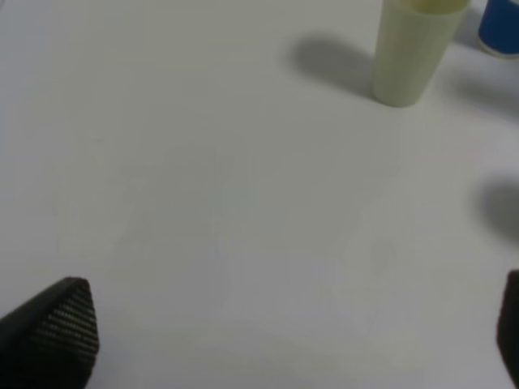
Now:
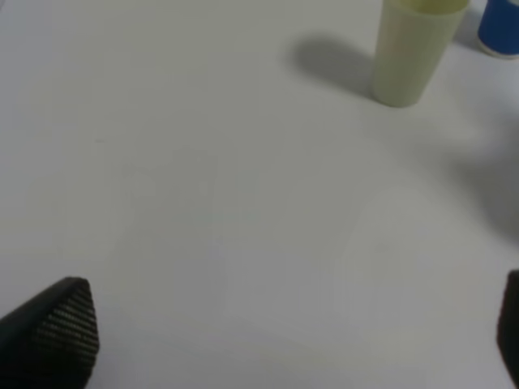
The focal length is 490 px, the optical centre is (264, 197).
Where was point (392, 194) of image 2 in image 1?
[391, 194]
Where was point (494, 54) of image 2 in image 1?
[495, 54]
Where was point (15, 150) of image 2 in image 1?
[15, 150]
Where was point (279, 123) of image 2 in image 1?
[279, 123]
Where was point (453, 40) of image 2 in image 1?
[454, 39]
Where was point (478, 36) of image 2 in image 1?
[478, 36]
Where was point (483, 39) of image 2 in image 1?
[484, 38]
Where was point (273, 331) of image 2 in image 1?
[272, 331]
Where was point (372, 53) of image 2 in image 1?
[372, 53]
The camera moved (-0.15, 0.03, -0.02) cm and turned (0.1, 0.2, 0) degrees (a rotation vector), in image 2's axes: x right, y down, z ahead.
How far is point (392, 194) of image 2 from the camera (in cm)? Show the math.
Same point in image 1: (391, 194)
Lens distortion: small
Without the rotation = (391, 194) rotated by (-0.1, -0.2, 0) degrees = (389, 195)
Shift in x = 389 - 392 = -3 px, too small to triangulate
Estimated depth ≈ 38.7 cm
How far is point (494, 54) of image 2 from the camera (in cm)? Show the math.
Same point in image 1: (495, 54)
Lens distortion: small
Without the rotation = (495, 54) rotated by (-0.1, -0.2, 0) degrees = (493, 55)
Shift in x = 493 - 494 = -1 px, too small to triangulate
Estimated depth ≈ 46.6 cm
